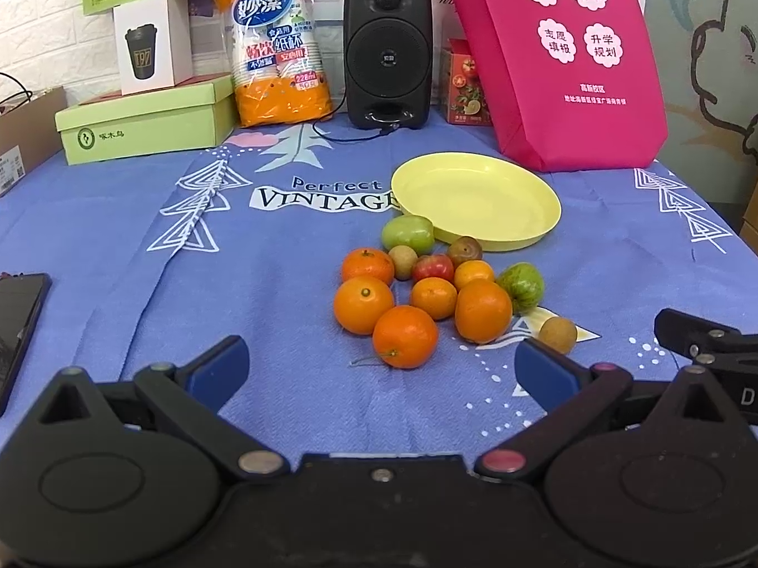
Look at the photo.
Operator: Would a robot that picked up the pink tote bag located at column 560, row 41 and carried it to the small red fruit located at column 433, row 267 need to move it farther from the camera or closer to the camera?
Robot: closer
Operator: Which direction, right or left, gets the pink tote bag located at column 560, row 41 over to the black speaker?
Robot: left
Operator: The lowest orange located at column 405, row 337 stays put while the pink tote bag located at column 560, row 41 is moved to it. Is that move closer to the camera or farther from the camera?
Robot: closer
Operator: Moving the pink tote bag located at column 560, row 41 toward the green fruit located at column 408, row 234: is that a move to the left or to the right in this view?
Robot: left
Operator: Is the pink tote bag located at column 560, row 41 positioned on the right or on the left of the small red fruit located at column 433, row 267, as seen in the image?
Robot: right
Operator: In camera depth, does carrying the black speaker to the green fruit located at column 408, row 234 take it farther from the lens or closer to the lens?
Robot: closer
